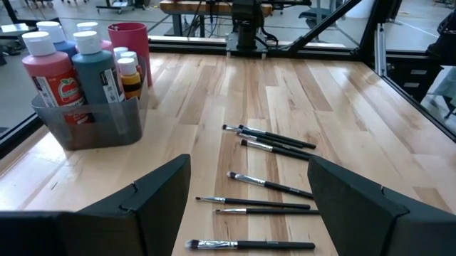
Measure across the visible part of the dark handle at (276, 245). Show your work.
True size ≈ 8.1 cm
Endpoints: (238, 245), (314, 245)
Size in pixels = 314 - 238 = 76 px
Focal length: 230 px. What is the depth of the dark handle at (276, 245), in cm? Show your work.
Depth = focal length · true size / size in pixels = 230 · 8.1 / 76 = 24.5 cm
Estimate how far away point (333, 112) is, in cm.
47.0
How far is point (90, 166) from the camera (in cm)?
33.4
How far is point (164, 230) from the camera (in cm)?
7.6
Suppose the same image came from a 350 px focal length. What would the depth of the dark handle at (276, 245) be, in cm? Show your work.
Depth = focal length · true size / size in pixels = 350 · 8.1 / 76 = 37.3 cm
